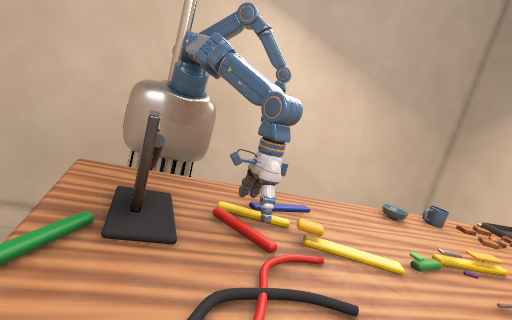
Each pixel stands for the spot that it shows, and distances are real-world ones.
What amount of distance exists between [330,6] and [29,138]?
216.0 cm

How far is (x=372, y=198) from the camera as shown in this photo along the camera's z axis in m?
2.795

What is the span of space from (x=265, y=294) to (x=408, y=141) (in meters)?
2.686

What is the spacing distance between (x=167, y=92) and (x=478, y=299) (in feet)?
3.606

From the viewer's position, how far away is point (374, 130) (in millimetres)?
2611

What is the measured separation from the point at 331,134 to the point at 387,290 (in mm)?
2003

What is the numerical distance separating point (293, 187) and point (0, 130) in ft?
6.470

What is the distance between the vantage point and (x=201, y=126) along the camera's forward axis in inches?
48.98

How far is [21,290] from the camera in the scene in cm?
35.0

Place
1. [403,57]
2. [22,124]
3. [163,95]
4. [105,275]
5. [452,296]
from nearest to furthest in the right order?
[105,275] < [452,296] < [163,95] < [22,124] < [403,57]

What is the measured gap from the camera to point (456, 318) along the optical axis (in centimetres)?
54.7

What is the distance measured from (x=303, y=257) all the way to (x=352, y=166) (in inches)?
85.80

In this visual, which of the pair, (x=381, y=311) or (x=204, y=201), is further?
(x=204, y=201)

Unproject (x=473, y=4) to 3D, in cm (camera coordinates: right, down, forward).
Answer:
(180.2, -128.8, 257.9)

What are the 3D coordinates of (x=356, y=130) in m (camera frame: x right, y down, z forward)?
(0.826, -0.242, 2.558)

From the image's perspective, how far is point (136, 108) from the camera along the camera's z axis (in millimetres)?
1165

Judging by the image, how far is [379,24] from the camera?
7.785ft

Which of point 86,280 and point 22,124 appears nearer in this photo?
point 86,280

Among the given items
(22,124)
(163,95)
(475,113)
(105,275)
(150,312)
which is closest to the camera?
(150,312)

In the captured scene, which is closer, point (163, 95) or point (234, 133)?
point (163, 95)

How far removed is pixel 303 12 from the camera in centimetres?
217.7

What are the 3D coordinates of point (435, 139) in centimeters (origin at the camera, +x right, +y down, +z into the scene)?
(163.5, -18.7, 283.5)

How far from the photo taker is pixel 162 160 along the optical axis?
1.293 m
